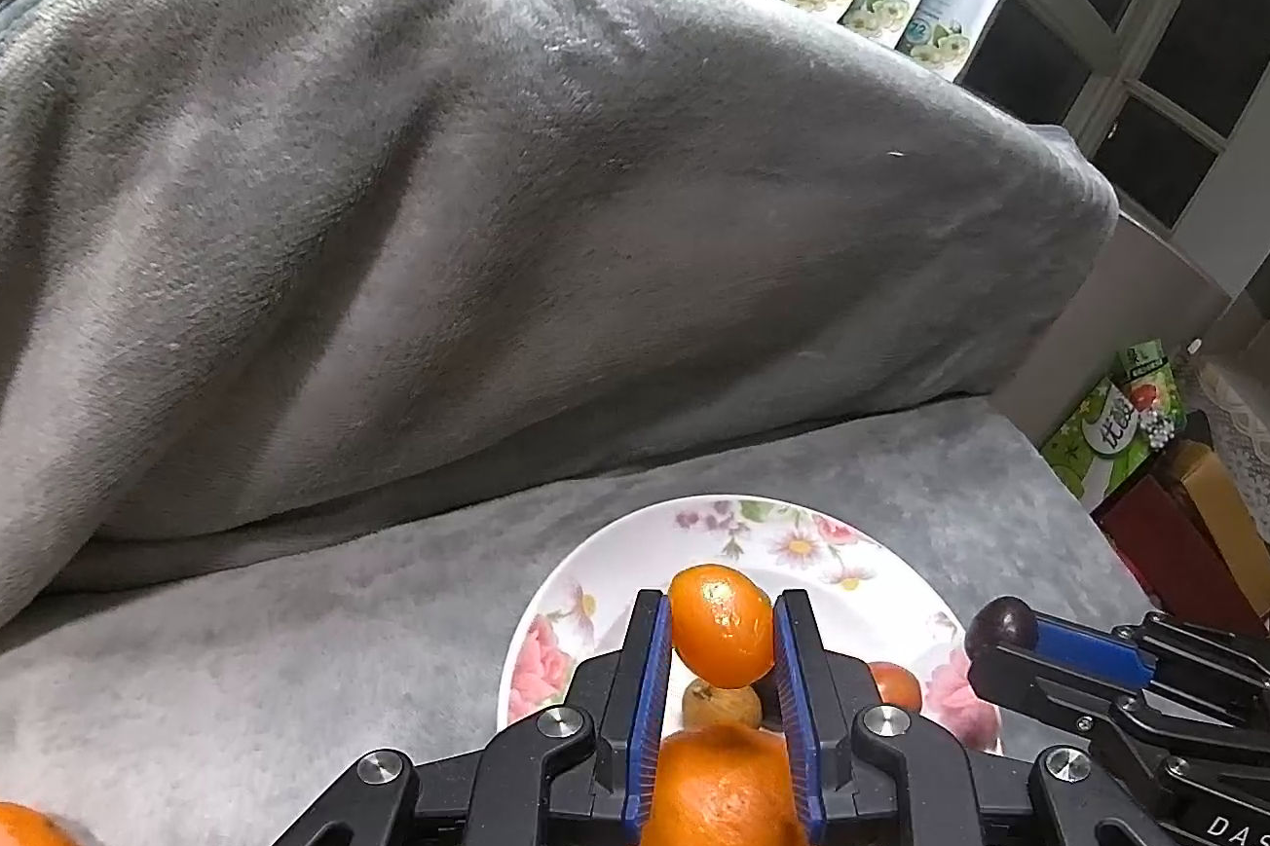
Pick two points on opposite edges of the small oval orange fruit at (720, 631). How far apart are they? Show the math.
Real size ≈ 2.7 cm
Edges: (719, 564), (722, 687)
Size in the image = √((722 − 719)² + (687 − 564)²) = 123 px
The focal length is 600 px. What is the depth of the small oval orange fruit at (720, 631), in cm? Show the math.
Depth = focal length × real size ÷ size in the image = 600 × 2.7 ÷ 123 = 13.2 cm
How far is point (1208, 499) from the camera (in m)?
0.58
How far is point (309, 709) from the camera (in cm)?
14.3
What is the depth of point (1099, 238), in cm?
33.5
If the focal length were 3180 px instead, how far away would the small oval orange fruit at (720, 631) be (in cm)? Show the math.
Depth = focal length × real size ÷ size in the image = 3180 × 2.7 ÷ 123 = 69.8 cm
